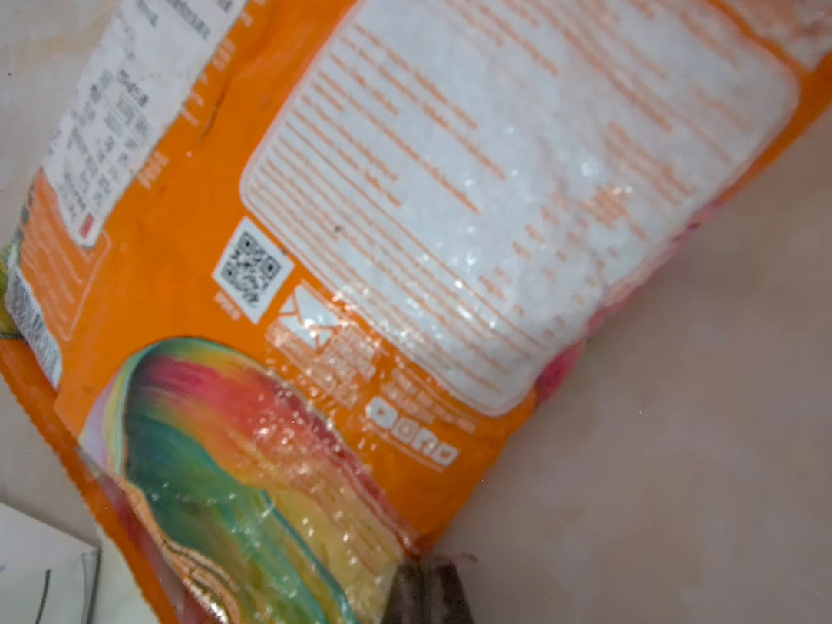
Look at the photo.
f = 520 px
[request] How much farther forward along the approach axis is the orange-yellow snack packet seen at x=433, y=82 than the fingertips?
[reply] Depth-wise, along the approach, the orange-yellow snack packet seen at x=433, y=82 lies in front of the fingers by 0.018 m.
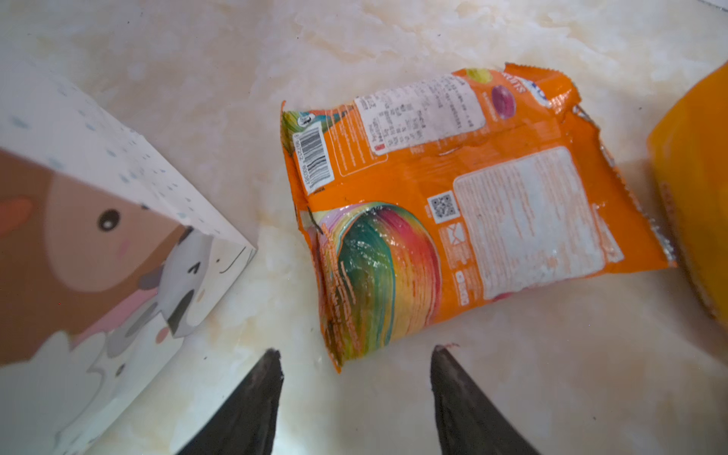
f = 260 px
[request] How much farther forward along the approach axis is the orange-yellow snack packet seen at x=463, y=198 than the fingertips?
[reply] Depth-wise, along the approach, the orange-yellow snack packet seen at x=463, y=198 lies in front of the fingers by 0.044 m.
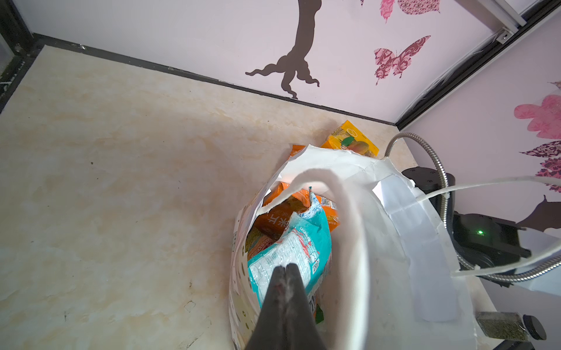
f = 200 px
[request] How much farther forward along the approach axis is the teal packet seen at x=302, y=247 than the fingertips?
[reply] Depth-wise, along the approach, the teal packet seen at x=302, y=247 lies in front of the fingers by 0.081 m.
